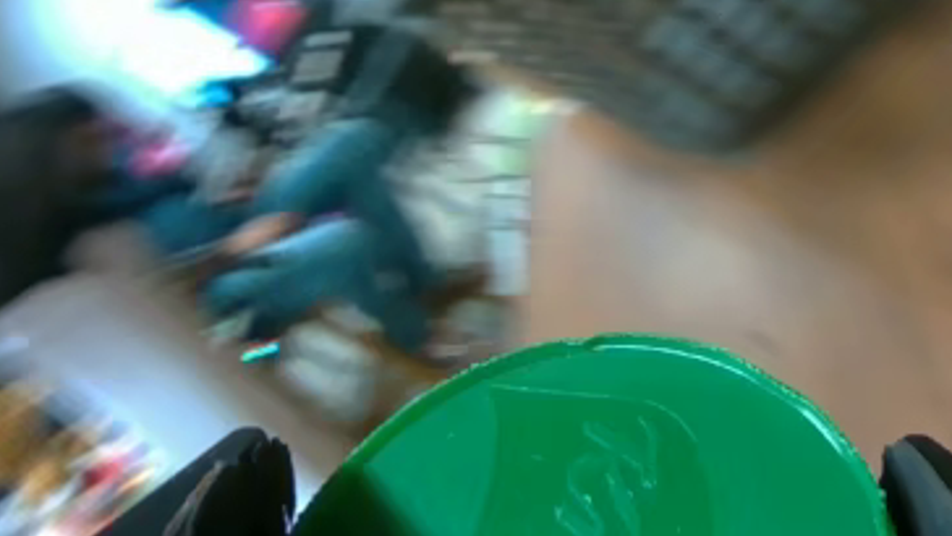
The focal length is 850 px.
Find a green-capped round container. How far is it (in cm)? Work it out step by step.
Pixel: (610, 503)
Endpoints: (320, 492), (880, 492)
Size in pixels = 880 - 320 = 560 px
Physical size ~ 5.6 cm
Distance from the camera = focal length * physical size / size in pixels = 850 * 5.6 / 560 = 8.5 cm
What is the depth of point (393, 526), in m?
0.084
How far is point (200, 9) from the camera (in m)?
2.815
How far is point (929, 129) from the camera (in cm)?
48.3
